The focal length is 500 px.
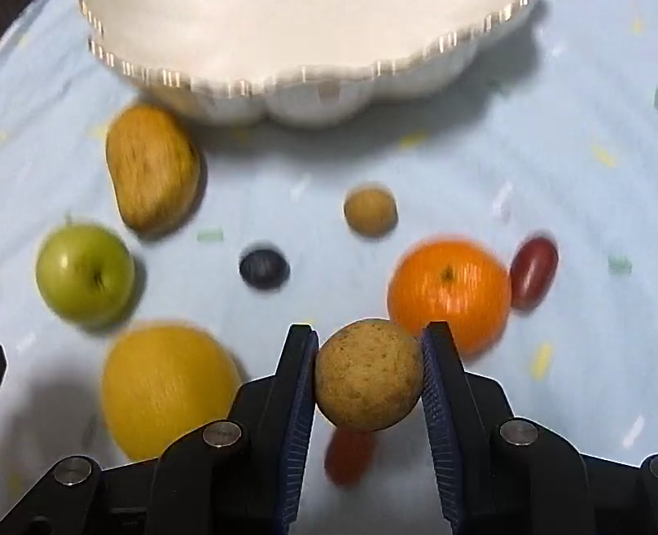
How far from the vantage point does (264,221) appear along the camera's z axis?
236 mm

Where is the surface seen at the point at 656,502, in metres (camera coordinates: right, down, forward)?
(0.044, 0.034, 0.053)

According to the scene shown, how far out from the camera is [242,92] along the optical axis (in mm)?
196

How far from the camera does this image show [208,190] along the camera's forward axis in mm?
249

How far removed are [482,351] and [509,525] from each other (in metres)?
0.13

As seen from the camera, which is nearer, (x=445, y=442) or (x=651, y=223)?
(x=445, y=442)

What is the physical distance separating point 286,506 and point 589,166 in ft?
0.69

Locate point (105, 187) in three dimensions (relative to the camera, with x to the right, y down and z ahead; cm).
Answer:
(-12.6, -4.1, 26.0)

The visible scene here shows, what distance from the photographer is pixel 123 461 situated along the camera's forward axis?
0.636 ft

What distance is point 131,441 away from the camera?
0.520ft

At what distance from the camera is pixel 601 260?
0.638ft

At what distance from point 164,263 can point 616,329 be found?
205 millimetres

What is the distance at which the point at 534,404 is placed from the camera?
0.18 meters

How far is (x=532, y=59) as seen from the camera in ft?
0.81

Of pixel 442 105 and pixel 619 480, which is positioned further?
pixel 442 105

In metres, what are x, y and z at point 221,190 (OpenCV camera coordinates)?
(-0.055, -0.038, 0.247)

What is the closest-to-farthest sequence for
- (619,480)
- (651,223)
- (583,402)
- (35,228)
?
(619,480)
(583,402)
(651,223)
(35,228)

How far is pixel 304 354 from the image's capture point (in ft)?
0.35

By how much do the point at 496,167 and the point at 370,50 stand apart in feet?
0.34

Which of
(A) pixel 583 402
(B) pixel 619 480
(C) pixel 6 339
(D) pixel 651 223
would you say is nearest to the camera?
(B) pixel 619 480

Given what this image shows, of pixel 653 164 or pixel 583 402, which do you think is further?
pixel 653 164

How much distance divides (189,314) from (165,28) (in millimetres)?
194

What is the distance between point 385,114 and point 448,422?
0.653ft
